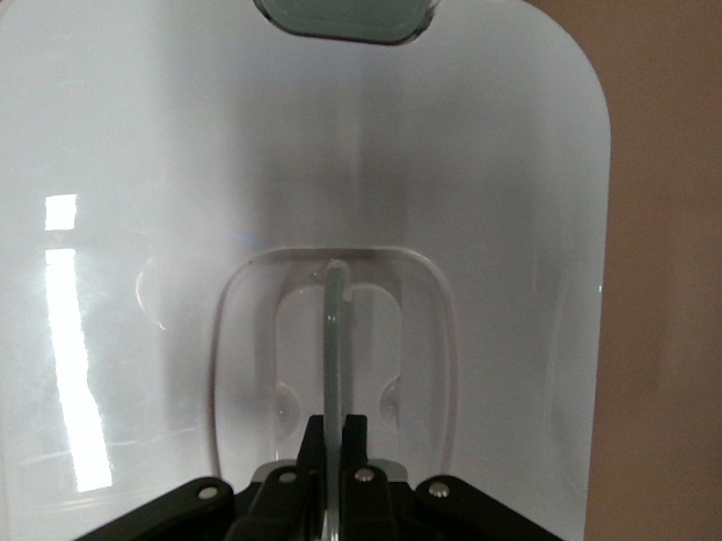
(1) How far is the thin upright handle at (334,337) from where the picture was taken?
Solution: 19.1 cm, roughly.
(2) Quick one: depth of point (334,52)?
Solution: Around 20.5 cm.
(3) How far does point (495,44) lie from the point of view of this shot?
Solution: Estimated at 22.3 cm.
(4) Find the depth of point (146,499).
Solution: Looks like 20.3 cm.
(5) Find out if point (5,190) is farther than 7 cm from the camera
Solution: Yes.
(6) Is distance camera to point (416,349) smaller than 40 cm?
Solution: Yes.
